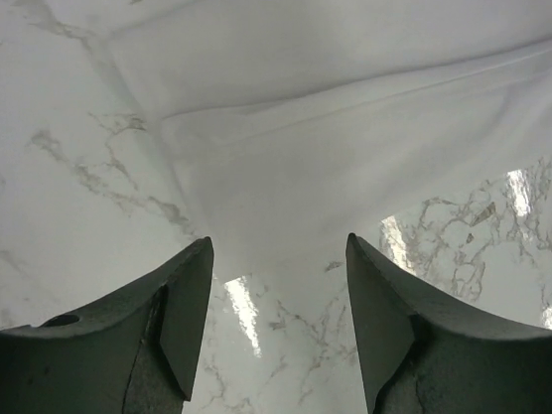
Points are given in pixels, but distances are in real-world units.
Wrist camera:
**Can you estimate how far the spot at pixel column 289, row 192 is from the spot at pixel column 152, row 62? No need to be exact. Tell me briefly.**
approx 128 mm

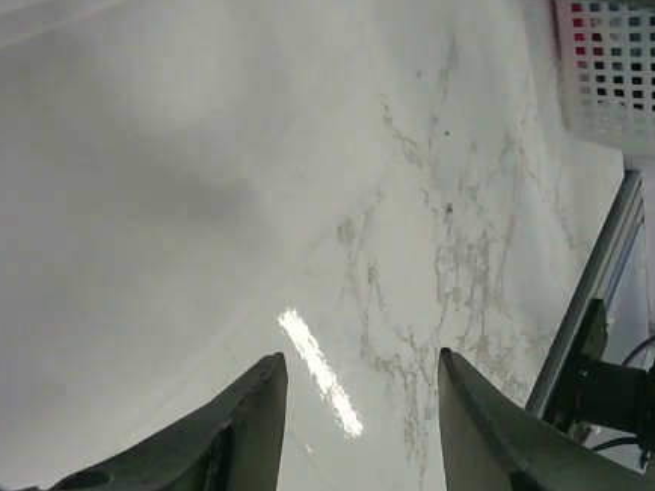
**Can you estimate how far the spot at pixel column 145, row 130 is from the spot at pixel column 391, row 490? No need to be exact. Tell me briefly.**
approx 240 mm

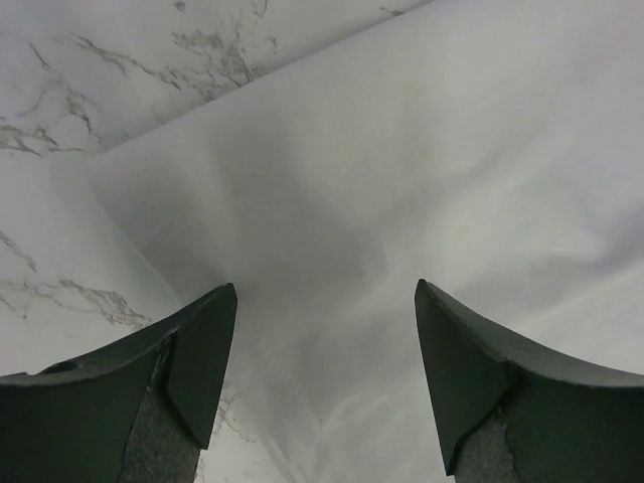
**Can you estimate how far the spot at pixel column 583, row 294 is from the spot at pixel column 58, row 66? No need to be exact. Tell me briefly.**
approx 245 mm

